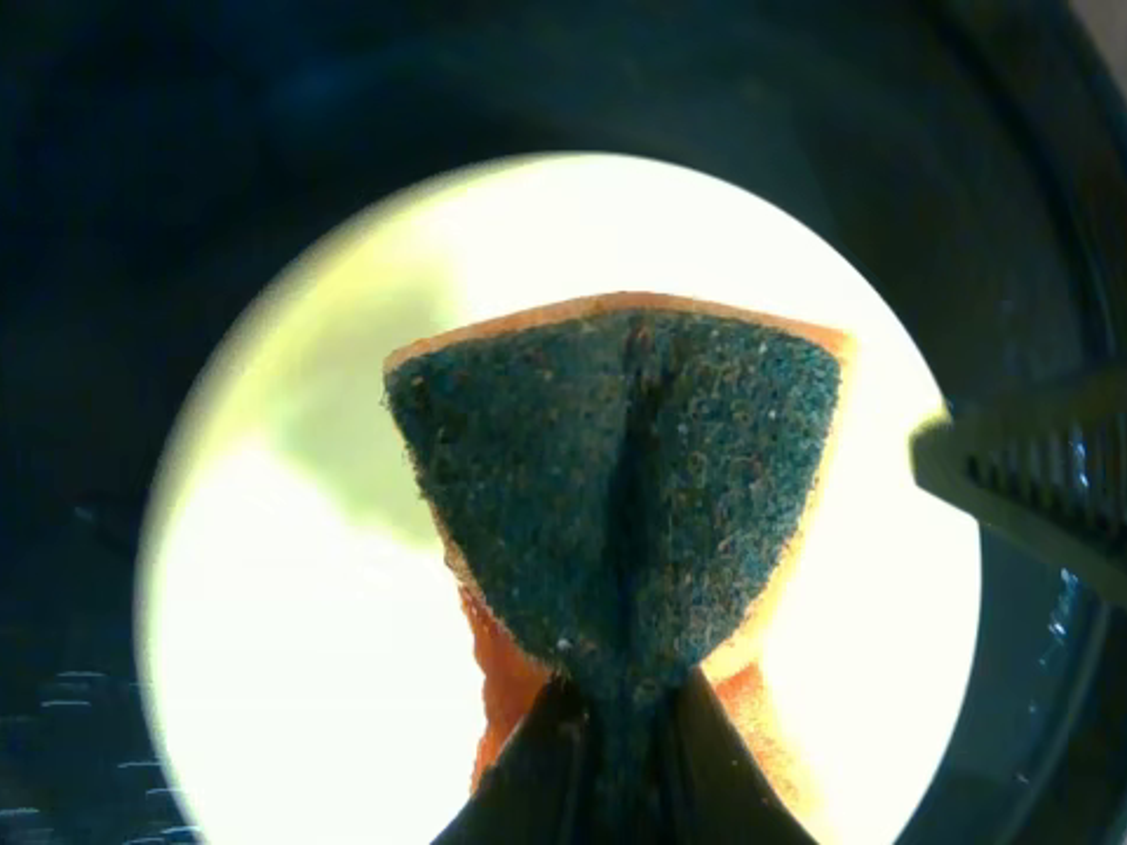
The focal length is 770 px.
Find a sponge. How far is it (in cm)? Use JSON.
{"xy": [613, 418], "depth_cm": 9.3}
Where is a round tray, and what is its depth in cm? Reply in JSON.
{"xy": [130, 144], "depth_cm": 15.5}
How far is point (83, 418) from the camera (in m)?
0.150
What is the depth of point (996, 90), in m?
0.240
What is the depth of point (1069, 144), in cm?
24.7
